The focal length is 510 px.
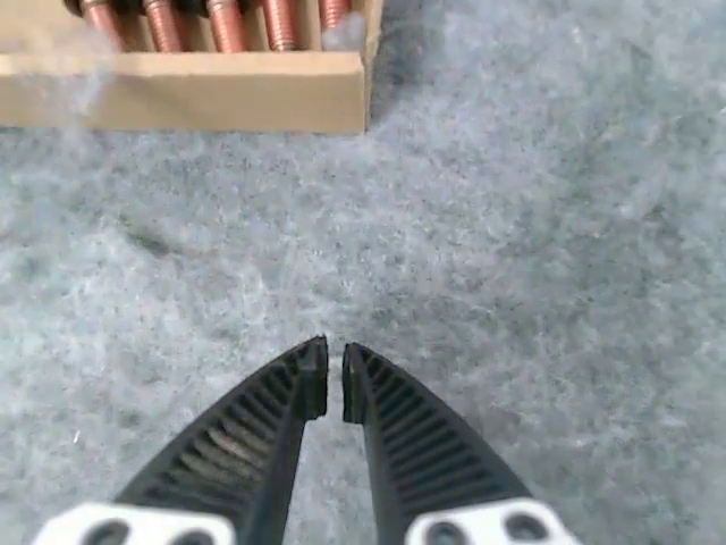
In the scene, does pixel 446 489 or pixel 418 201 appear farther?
pixel 418 201

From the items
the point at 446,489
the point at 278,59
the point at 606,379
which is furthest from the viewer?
the point at 606,379

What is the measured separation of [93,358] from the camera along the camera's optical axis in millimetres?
148

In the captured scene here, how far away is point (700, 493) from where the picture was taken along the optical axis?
5.42 inches

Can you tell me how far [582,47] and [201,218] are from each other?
0.420 feet

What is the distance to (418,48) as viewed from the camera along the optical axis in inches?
6.33

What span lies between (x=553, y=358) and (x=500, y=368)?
15mm

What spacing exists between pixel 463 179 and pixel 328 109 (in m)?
0.04

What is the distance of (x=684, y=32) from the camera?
0.16 metres

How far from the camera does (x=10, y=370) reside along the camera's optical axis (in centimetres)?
14.8

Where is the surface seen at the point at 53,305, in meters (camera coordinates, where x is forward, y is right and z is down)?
(0.151, -0.094, 0.010)

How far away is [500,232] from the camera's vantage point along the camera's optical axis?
0.15 metres

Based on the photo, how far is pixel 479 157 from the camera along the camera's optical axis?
0.509ft

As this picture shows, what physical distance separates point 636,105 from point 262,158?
0.12 metres

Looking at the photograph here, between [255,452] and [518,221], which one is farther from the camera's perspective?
[518,221]

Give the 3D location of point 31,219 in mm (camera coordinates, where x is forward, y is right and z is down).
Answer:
(155, -104, -16)

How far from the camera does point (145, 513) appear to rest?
0.07 m

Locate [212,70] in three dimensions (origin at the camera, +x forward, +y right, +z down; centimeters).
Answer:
(12.1, -3.8, -4.8)

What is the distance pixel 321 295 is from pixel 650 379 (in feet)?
0.31

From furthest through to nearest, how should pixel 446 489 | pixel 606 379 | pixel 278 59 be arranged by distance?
pixel 606 379, pixel 278 59, pixel 446 489

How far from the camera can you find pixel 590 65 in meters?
0.16
